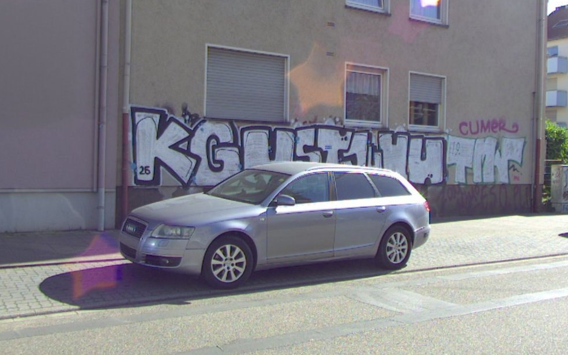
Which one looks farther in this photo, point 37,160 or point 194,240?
point 37,160

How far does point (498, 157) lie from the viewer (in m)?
17.1

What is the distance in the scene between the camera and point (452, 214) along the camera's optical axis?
50.0 ft

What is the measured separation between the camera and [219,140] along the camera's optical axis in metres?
11.7

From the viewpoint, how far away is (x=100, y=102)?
33.0ft

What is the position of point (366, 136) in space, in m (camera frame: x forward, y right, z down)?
(14.07, 1.98, -0.97)

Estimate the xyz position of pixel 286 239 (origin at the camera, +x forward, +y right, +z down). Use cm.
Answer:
(734, 2, 76)

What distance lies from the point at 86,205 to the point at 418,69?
9.19 m

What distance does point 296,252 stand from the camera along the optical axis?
24.5ft

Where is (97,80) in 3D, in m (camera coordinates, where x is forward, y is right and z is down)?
(10.07, -3.42, -1.70)

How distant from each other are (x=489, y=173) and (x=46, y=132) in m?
12.3

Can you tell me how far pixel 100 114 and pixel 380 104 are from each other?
23.7 feet

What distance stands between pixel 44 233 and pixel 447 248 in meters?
6.88

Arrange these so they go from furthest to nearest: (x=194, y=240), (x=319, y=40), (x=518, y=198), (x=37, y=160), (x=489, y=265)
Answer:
(x=518, y=198)
(x=319, y=40)
(x=37, y=160)
(x=489, y=265)
(x=194, y=240)

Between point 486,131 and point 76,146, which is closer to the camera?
point 76,146

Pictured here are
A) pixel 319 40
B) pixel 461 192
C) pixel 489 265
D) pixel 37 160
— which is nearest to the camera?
pixel 489 265

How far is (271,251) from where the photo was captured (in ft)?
24.0

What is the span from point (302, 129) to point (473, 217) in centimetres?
508

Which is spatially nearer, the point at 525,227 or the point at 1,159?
the point at 1,159

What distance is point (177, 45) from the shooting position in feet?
36.4

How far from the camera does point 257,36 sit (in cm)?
1214

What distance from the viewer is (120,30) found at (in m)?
10.4

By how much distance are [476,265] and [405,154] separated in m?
6.23
